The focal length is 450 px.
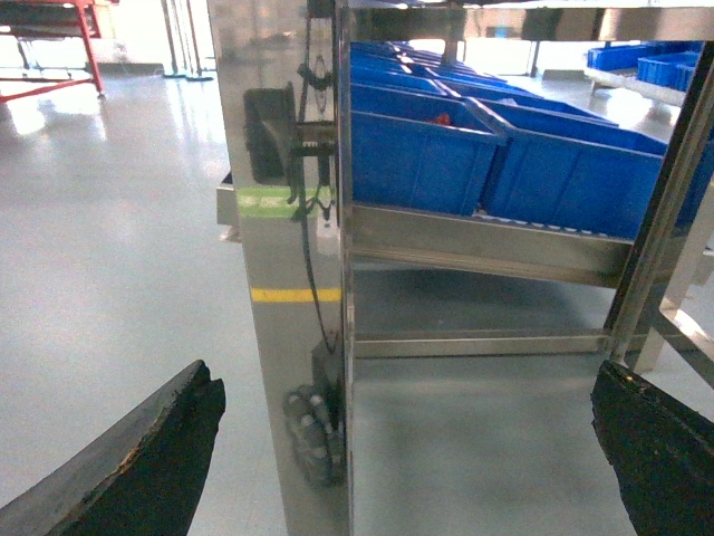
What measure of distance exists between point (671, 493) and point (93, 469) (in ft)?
0.311

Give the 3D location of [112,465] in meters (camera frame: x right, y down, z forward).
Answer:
(-0.038, 0.028, 0.067)

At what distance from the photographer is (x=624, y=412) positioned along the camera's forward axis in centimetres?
8.9

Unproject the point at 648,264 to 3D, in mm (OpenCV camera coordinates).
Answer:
(515, -25, 799)

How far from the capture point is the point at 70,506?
0.060 metres

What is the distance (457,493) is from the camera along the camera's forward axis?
2.255 feet

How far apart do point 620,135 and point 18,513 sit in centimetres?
132.6

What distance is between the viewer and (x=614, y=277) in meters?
0.891

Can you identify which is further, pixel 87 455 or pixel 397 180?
pixel 397 180

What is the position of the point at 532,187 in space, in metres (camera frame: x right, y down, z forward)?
(0.324, -0.174, 0.854)

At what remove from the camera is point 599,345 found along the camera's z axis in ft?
3.032

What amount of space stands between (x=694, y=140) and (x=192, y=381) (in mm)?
856

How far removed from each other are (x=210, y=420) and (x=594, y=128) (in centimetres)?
126.4

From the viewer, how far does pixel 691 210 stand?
2.440 feet

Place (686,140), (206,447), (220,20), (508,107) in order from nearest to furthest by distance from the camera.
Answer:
(206,447)
(220,20)
(686,140)
(508,107)

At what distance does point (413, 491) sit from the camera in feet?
2.253

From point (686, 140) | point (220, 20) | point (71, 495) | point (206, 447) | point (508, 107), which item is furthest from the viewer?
point (508, 107)

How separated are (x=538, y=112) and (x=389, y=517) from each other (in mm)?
964

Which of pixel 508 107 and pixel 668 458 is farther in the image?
pixel 508 107

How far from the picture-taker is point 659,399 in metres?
0.082

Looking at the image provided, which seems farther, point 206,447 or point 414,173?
point 414,173

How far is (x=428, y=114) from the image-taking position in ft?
3.512
